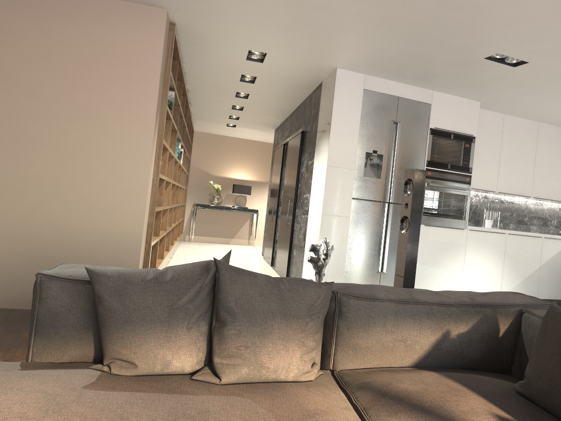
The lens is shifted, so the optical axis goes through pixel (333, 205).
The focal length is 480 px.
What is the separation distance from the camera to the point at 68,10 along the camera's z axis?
376 centimetres

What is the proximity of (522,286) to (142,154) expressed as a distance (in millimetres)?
4781

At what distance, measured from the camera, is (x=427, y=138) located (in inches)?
218

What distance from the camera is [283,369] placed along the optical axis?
157 cm

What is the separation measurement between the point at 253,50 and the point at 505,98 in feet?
9.52

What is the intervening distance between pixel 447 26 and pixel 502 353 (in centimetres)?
262

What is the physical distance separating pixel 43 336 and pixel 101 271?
1.08 feet

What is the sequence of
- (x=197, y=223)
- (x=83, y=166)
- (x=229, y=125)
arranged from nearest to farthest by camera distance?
(x=83, y=166)
(x=229, y=125)
(x=197, y=223)

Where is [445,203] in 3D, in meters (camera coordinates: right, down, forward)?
(1.31, -0.02, 5.66)

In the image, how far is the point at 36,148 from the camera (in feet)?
12.2

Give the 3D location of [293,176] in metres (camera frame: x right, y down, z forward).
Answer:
(-0.54, -0.40, 6.62)

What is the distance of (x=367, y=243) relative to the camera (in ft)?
17.2

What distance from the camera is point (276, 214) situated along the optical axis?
7897 mm

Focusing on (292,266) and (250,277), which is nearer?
(250,277)

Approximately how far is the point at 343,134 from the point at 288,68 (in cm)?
96

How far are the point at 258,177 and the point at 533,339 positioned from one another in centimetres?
1004

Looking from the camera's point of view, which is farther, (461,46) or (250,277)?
(461,46)

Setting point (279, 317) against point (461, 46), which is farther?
point (461, 46)

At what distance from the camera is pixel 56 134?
376cm

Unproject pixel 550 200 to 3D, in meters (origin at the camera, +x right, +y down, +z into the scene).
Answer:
(2.99, -0.07, 6.65)

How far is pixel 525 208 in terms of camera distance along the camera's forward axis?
22.7 ft

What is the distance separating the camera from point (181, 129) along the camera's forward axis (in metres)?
6.91

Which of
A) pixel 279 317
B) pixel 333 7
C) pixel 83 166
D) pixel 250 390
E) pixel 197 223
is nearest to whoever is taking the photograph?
pixel 250 390
